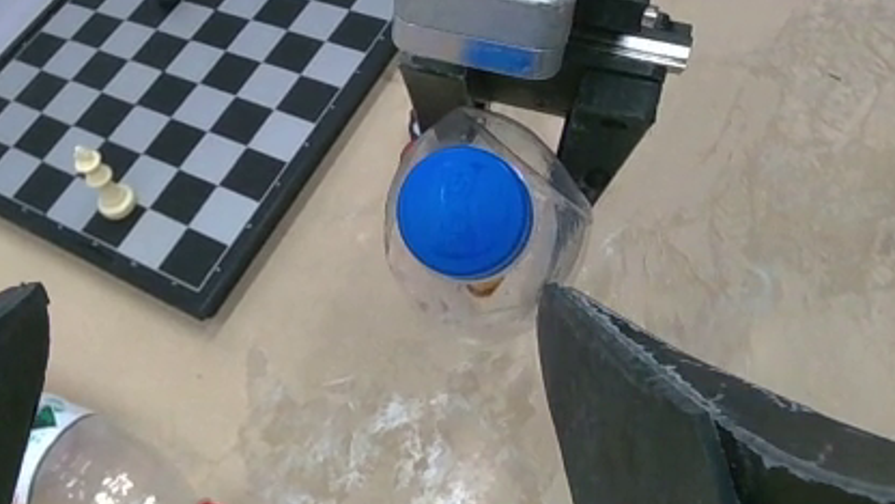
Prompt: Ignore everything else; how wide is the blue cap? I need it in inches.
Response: 1.2 inches

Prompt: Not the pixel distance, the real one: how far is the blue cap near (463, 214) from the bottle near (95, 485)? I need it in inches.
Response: 12.8 inches

